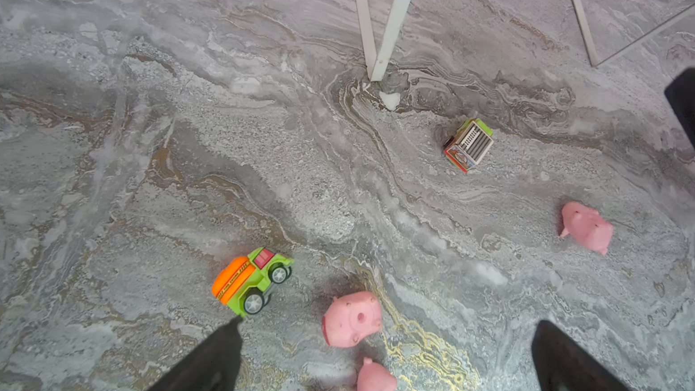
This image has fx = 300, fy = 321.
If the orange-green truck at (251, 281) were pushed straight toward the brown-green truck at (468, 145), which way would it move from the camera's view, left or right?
Right
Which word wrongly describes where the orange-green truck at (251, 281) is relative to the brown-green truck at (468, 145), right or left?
Right
